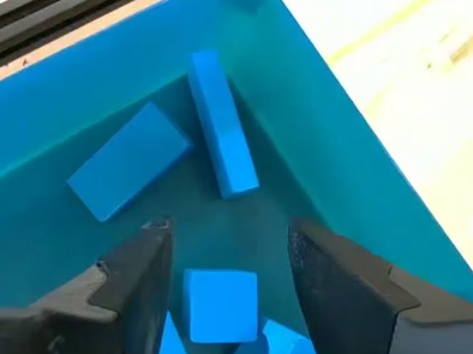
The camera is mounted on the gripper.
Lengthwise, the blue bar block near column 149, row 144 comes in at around six centimetres.
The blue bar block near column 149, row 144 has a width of three centimetres.
